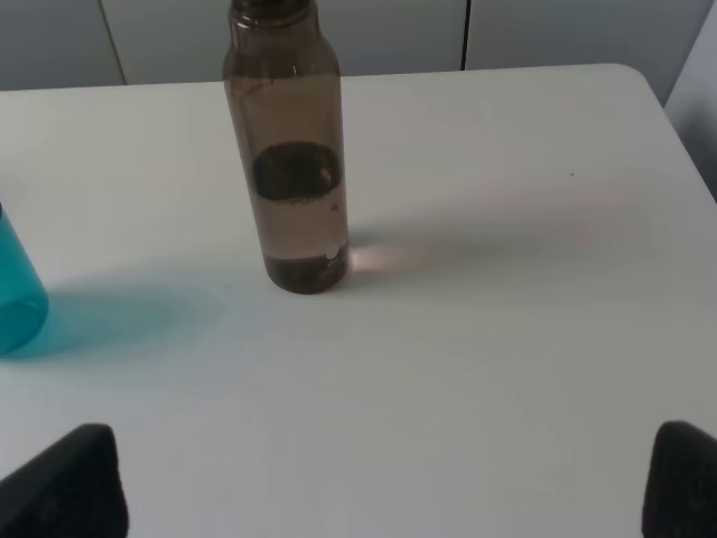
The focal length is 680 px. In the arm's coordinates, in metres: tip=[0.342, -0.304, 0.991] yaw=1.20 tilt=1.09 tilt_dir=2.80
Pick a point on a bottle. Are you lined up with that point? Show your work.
Bottle: pixel (289, 168)
Spot straight below the gripper: below the picture
Offset right in the picture ≈ -0.044 m
Offset up in the picture ≈ 0.250 m
Picture right, in the arm's axes = (cos(yaw), sin(yaw)) = (cos(1.20), sin(1.20)) = (0.362, 0.932)
Picture up, in the arm's axes = (-sin(yaw), cos(yaw)) = (-0.932, 0.362)
Move = offset right * picture right + offset up * picture up = -0.044 * (0.362, 0.932) + 0.250 * (-0.932, 0.362) = (-0.249, 0.049) m
Goal = tip + move = (0.342, -0.304) + (-0.249, 0.049) = (0.093, -0.255) m
Distance to move = sqrt((-0.249)^2 + 0.049^2) = 0.254 m
Lined up (within 0.02 m)? 0.254 >= 0.02, so no
